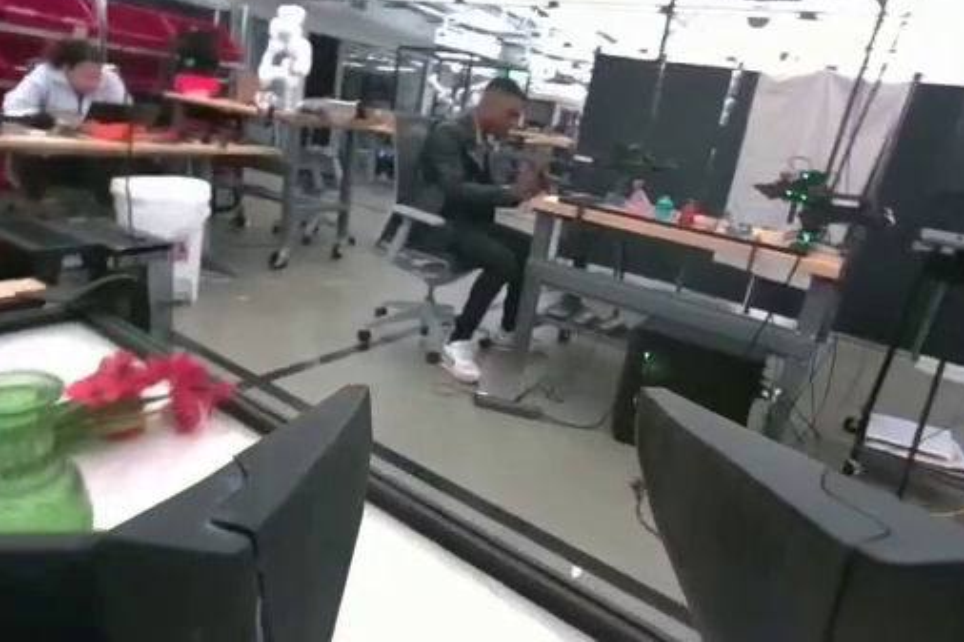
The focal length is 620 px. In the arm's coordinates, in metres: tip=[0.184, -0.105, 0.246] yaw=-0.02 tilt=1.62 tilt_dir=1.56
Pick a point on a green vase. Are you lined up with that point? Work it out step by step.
Green vase: pixel (20, 488)
Where the gripper would land if lowered vertically: below the image
Error right in the image ≈ -0.227 m
Error up in the image ≈ 0.184 m
Image right, in the arm's axes = (cos(yaw), sin(yaw)) = (cos(-0.02), sin(-0.02)) = (1.000, -0.020)
Image up, in the arm's axes = (-sin(yaw), cos(yaw)) = (0.020, 1.000)
Move = error right × image right + error up × image up = -0.227 × (1.000, -0.020) + 0.184 × (0.020, 1.000) = (-0.223, 0.189) m
Goal = tip + move = (0.184, -0.105) + (-0.223, 0.189) = (-0.039, 0.084) m
Length of the move = √((-0.223)² + 0.189²) = 0.292 m
Lined up (within 0.02 m)? 0.292 ≥ 0.02, so no
